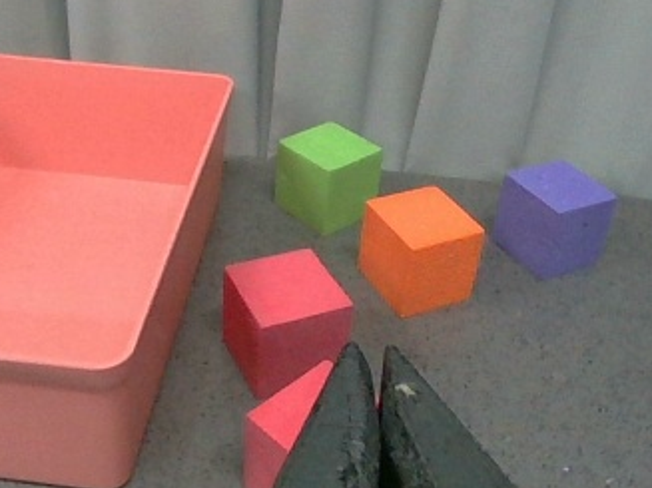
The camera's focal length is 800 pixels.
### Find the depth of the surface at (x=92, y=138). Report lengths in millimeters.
Roughly 652 mm.

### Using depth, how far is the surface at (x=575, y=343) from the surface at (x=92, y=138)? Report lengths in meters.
0.408 m

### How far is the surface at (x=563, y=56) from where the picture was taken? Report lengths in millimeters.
That's 681 mm.

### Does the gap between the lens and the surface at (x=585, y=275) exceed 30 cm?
yes

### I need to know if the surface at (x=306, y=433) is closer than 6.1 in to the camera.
yes

